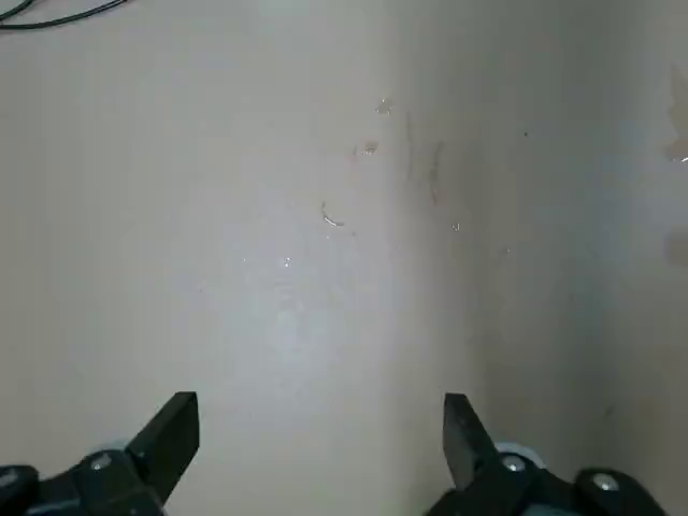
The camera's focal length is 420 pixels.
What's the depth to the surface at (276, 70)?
around 52 centimetres
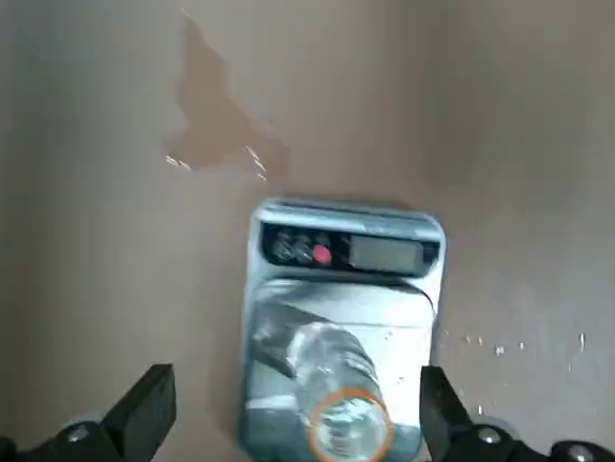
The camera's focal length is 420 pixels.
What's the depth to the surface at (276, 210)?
around 32 centimetres
